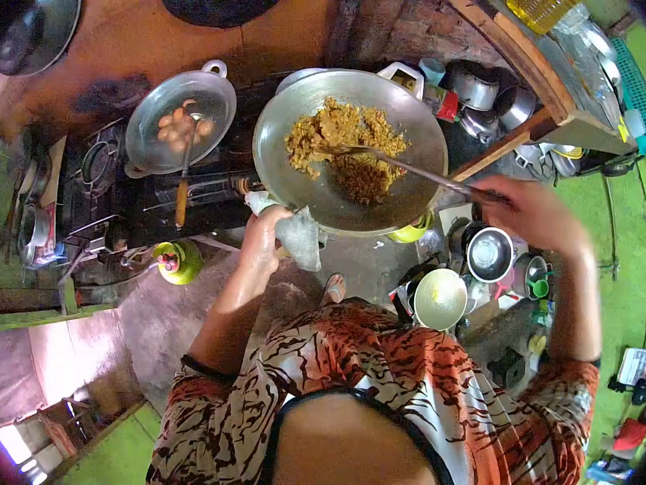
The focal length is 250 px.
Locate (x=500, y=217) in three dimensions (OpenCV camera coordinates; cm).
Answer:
(21.9, -3.0, 24.9)

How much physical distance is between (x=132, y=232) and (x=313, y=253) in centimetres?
73.7

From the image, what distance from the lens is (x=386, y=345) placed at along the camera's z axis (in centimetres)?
25.8

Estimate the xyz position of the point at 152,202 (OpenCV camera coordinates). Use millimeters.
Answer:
(-544, -125, 650)

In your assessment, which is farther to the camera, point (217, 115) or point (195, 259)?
point (195, 259)

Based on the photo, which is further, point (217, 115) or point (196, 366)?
point (217, 115)

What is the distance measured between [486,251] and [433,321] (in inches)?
21.30

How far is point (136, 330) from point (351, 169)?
159.4 centimetres

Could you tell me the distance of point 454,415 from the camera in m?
0.150

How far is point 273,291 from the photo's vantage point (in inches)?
52.60

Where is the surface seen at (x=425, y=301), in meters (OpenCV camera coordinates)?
(0.589, 0.342, 1.317)

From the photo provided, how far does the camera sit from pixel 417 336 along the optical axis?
0.252m

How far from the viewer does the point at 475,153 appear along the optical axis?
930 millimetres

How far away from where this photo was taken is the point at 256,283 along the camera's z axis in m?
0.360

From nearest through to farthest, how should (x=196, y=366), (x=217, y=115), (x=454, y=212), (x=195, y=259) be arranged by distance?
(x=196, y=366)
(x=217, y=115)
(x=195, y=259)
(x=454, y=212)

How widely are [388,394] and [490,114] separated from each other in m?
1.220

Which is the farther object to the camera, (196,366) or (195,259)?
(195,259)

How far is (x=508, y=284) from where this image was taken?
1.510 metres

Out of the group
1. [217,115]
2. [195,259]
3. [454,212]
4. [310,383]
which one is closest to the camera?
[310,383]

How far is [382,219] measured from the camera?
49.8 centimetres

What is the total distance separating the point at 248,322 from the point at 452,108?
923mm

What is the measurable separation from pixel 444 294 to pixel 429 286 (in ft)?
0.354

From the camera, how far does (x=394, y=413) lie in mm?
168
